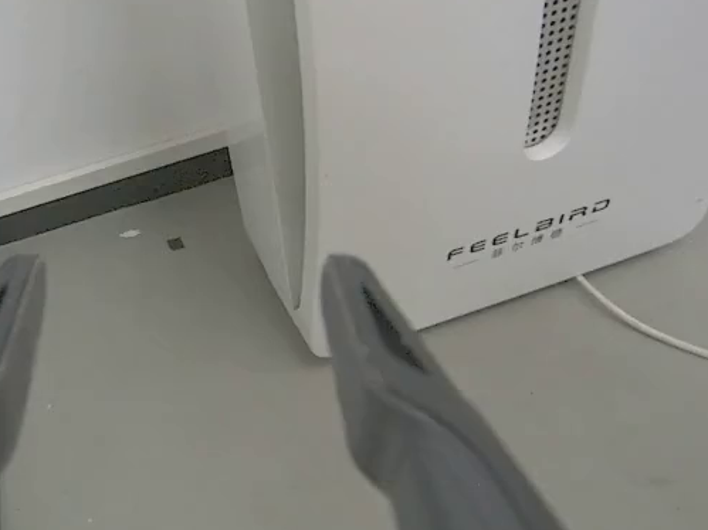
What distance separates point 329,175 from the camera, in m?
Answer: I'd estimate 0.487 metres.
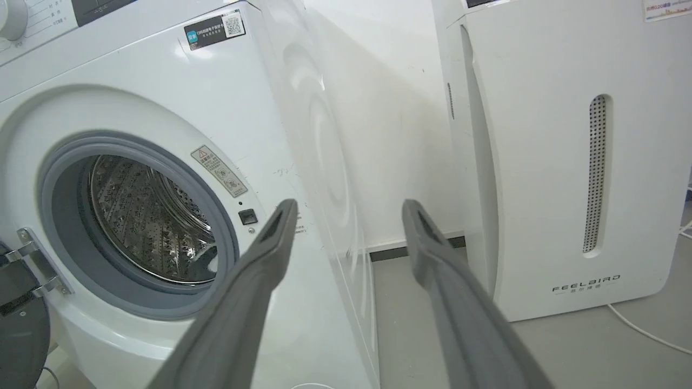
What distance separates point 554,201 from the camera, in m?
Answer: I'd estimate 0.478 metres.
